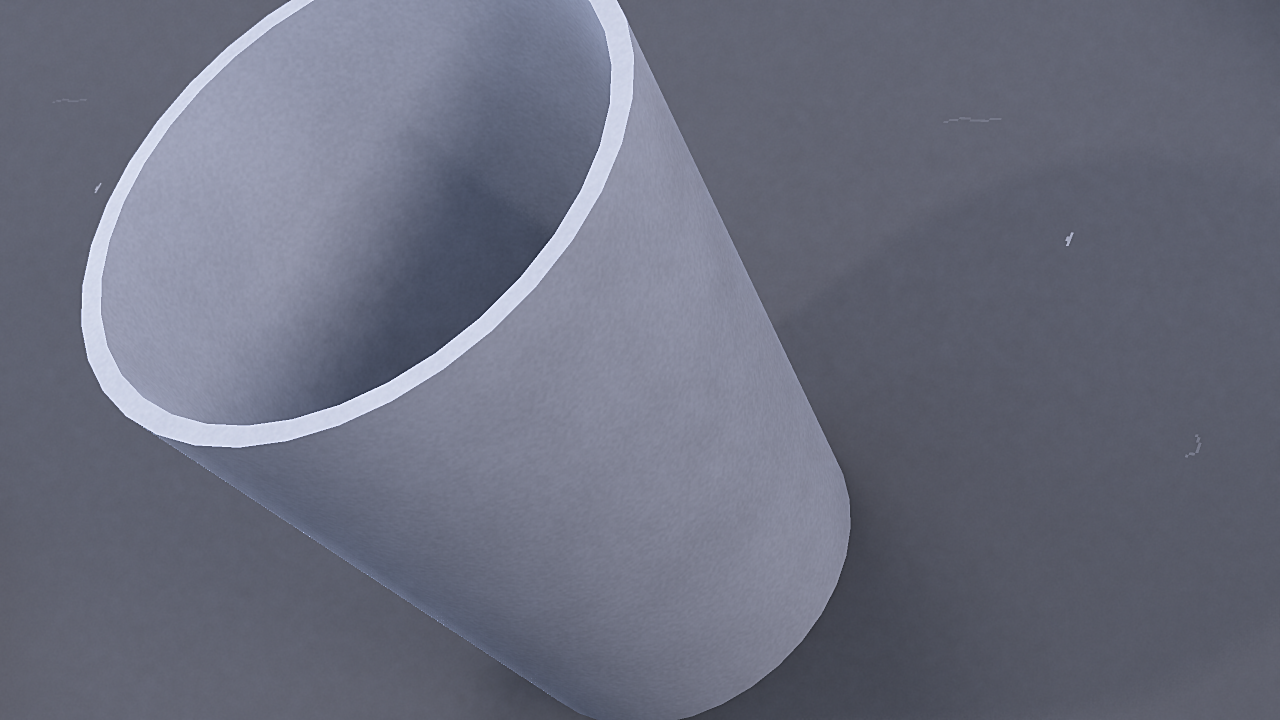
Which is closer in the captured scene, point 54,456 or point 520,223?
point 520,223

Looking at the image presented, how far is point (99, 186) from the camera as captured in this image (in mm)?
491

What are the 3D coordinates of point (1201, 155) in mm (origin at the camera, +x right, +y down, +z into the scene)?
(84, -30, 361)

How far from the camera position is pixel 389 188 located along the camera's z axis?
1.125 ft

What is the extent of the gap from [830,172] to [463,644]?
97 mm

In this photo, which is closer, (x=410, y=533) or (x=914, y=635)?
(x=410, y=533)

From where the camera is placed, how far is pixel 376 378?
35.1 centimetres

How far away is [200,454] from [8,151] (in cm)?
24.8

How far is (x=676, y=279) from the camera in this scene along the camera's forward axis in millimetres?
294

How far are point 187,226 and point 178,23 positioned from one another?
19.8 cm

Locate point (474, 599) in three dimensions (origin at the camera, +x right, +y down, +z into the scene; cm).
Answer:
(-2.1, 3.1, 31.2)

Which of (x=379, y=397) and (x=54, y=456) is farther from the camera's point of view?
(x=54, y=456)

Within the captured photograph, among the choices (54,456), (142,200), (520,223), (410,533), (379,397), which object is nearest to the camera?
(379,397)

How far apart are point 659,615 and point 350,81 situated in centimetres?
8.4

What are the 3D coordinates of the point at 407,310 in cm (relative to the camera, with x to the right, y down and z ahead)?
(-3.4, -0.7, 35.2)

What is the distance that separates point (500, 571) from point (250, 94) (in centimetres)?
7.5

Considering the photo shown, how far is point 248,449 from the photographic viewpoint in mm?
279

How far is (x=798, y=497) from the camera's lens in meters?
0.332

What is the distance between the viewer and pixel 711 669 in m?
0.336

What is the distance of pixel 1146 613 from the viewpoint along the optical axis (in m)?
0.320

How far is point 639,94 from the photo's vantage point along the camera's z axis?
28.5 centimetres

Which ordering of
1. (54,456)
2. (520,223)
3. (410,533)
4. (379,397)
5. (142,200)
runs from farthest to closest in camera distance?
(54,456) → (520,223) → (142,200) → (410,533) → (379,397)

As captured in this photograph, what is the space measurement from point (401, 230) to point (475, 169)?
0.046 ft
